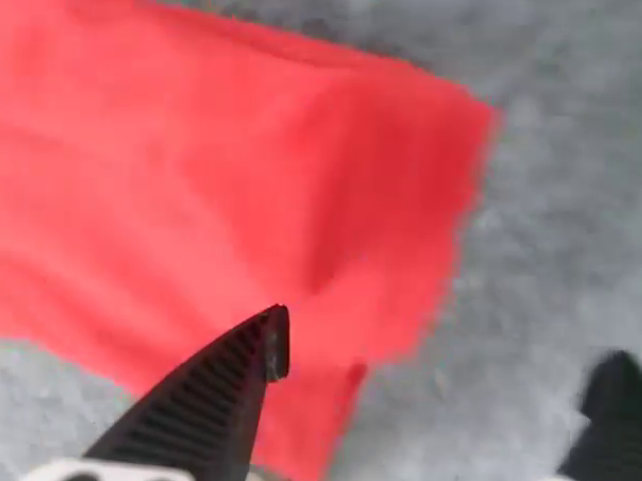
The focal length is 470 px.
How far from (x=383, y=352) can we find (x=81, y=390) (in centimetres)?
13.8

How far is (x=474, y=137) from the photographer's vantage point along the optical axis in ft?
0.52

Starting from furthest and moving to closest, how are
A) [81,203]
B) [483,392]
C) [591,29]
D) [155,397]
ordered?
[483,392], [81,203], [591,29], [155,397]

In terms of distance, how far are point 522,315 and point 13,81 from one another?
20.1cm

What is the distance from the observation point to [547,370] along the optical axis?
0.20 m

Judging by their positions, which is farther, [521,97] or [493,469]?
[493,469]

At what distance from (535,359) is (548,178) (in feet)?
0.26

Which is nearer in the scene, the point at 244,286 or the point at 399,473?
the point at 244,286

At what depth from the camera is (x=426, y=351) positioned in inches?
7.80

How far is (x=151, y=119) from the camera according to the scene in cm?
15.8

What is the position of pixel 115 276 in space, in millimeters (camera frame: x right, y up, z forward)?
(-80, -14, 187)

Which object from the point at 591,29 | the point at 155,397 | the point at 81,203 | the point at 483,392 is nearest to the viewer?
the point at 155,397

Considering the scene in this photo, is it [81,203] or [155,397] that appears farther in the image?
[81,203]

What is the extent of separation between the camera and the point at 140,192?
0.17m

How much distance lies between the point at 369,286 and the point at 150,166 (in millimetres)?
91

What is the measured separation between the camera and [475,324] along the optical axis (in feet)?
0.63

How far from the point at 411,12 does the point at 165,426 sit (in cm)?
12.9

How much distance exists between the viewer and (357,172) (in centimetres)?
16.3

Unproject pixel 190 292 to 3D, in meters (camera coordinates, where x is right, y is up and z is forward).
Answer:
(-0.052, -0.021, 0.190)

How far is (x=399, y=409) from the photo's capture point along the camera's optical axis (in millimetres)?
213

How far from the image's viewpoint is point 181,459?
8.1cm

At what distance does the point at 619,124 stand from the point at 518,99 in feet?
0.11

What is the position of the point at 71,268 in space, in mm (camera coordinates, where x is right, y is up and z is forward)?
(-97, -11, 186)
